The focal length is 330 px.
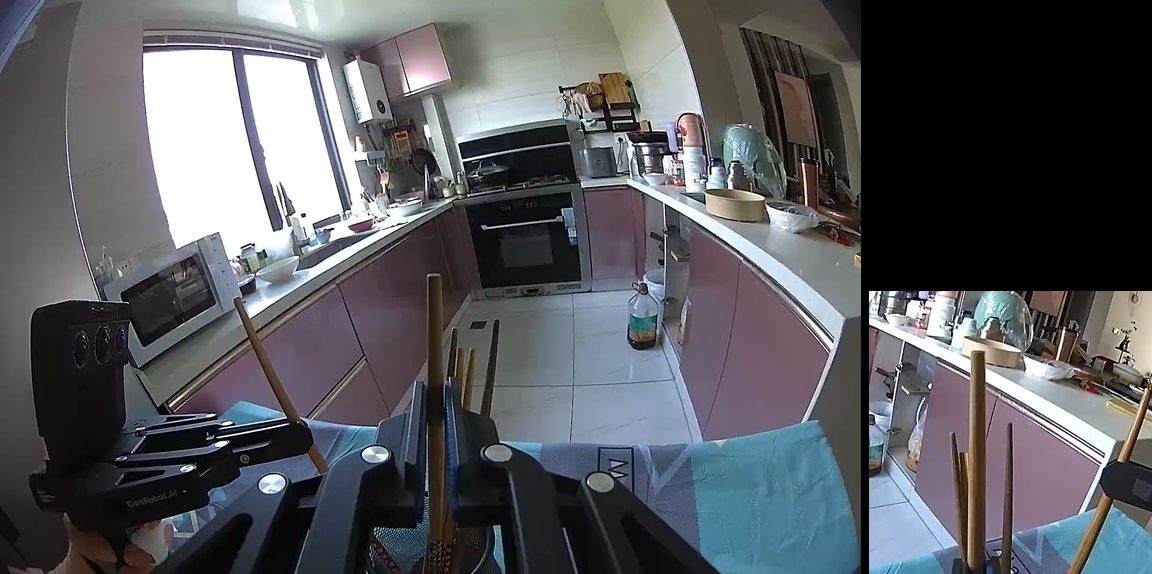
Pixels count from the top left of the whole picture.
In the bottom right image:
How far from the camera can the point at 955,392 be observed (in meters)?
1.157

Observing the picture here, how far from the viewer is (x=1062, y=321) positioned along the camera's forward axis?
3809mm

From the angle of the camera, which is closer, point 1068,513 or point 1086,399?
point 1068,513

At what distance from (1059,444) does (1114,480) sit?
0.633 m

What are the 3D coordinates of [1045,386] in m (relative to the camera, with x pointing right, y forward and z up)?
(0.105, 0.987, 0.139)

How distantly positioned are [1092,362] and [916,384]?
1.599 m

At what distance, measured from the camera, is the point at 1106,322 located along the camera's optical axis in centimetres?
420.5

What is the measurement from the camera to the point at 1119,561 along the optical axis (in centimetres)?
43.4

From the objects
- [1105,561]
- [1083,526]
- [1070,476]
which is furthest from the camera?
[1070,476]

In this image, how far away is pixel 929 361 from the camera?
1349 millimetres

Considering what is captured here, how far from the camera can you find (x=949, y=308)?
1.564m

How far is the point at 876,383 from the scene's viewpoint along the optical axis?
1.805m

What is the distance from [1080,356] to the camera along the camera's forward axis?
2.582 meters

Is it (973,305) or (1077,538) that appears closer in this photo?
(1077,538)

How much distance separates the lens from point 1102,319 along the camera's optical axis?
164.81 inches

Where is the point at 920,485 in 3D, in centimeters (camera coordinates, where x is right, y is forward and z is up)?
(-39.4, 140.4, -23.1)

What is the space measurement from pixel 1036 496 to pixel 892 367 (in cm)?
117.7

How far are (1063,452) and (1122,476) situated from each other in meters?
0.625

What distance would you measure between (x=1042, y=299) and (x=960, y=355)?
8.492ft

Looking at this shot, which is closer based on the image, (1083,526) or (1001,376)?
(1083,526)

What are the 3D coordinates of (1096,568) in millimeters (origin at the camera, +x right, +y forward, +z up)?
(119, 406, -177)

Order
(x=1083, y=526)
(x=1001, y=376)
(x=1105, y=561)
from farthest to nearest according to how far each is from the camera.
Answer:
1. (x=1001, y=376)
2. (x=1083, y=526)
3. (x=1105, y=561)

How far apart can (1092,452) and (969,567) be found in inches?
25.68
